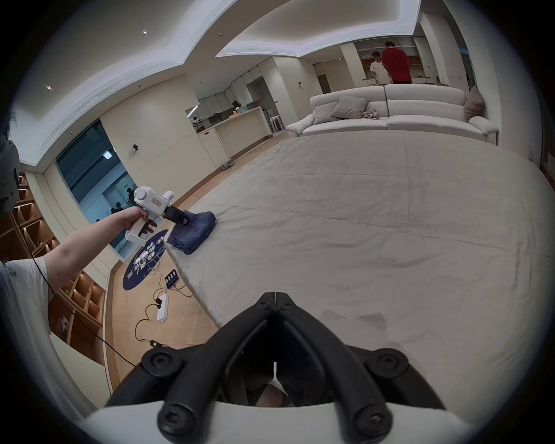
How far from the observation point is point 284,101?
12.970 ft

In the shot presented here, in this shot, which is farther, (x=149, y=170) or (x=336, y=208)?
(x=149, y=170)

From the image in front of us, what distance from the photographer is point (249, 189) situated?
2.251ft

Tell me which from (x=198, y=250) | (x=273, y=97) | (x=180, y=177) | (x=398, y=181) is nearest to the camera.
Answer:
(x=398, y=181)

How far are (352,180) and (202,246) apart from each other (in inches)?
20.13

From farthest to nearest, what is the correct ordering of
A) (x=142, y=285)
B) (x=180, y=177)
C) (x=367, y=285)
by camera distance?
(x=180, y=177) > (x=142, y=285) > (x=367, y=285)

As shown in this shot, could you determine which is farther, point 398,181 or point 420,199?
point 398,181

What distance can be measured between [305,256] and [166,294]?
1.303 meters

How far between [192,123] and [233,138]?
103.2 centimetres

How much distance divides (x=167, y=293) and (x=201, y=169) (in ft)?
8.414

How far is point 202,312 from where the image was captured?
2.755 ft

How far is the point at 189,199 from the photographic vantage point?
8.896 ft

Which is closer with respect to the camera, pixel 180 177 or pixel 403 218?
pixel 403 218

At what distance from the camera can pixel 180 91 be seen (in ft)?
7.039

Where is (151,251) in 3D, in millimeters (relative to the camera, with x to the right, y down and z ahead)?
(-1699, 393, 1765)

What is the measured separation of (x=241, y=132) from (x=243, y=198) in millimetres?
3711

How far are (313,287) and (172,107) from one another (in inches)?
140.56

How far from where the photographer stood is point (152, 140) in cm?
209.5

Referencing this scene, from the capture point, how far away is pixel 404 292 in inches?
7.43

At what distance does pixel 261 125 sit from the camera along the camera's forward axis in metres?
3.983

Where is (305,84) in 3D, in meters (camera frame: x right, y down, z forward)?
(0.918, -4.583, 4.161)

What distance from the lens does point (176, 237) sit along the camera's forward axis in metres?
0.514

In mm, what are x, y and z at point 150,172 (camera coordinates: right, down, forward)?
(-2206, -863, 2210)
